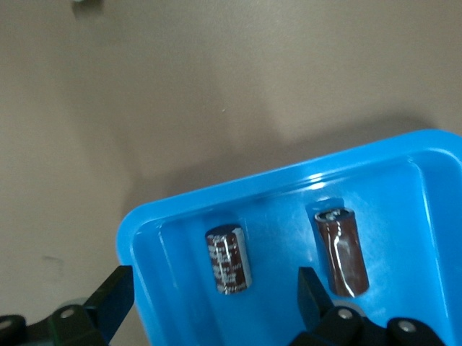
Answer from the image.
### Determine if the end effector, advanced 7 centimeters along its pointing direction, would still be short of the dark brown capacitor at [225, 239].
no

### After going 9 centimeters forward, am I still short of the tray at [400, 183]?
no

### Quick one: lateral offset from the jaws to the tray at [400, 183]? Round it.
right: 14 centimeters

### Up or down, in the image from the gripper's camera, to point the fingers at the tray at [400, 183]?
up

